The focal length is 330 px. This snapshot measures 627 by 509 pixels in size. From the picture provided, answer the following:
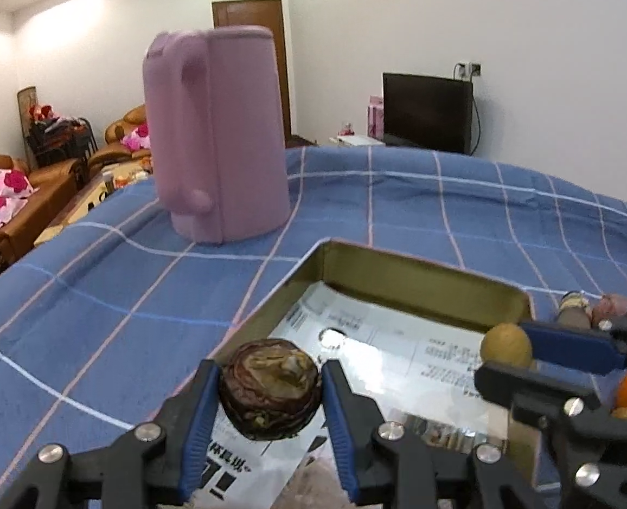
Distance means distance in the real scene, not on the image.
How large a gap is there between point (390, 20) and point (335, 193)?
224.8 cm

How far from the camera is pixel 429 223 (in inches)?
14.19

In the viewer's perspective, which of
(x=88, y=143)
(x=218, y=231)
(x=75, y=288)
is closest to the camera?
(x=75, y=288)

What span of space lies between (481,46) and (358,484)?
189.2cm

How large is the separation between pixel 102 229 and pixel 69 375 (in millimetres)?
187

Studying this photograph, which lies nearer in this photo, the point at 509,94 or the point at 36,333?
the point at 36,333

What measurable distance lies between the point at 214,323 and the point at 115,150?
130.72 inches

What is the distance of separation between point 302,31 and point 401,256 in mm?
4095

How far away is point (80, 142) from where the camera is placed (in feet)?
9.425

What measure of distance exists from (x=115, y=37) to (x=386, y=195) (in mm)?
4305

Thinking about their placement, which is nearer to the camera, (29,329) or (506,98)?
(29,329)

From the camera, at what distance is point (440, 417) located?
0.511 feet

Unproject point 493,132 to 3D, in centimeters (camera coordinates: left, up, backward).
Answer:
(-93.0, 63.3, -143.7)

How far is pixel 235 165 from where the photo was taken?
0.300 meters

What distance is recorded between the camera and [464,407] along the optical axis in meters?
0.160

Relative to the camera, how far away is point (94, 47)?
2784mm

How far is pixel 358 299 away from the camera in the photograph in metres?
0.243

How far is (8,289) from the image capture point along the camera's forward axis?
0.654 ft

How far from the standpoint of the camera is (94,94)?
305.3cm

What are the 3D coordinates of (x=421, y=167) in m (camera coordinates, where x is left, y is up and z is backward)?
(-0.139, 0.112, -0.400)

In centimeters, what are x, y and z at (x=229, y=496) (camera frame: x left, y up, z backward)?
(3.5, -10.8, -11.6)

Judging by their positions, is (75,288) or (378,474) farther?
(75,288)

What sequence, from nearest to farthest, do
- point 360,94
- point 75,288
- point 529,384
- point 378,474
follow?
point 378,474 < point 529,384 < point 75,288 < point 360,94
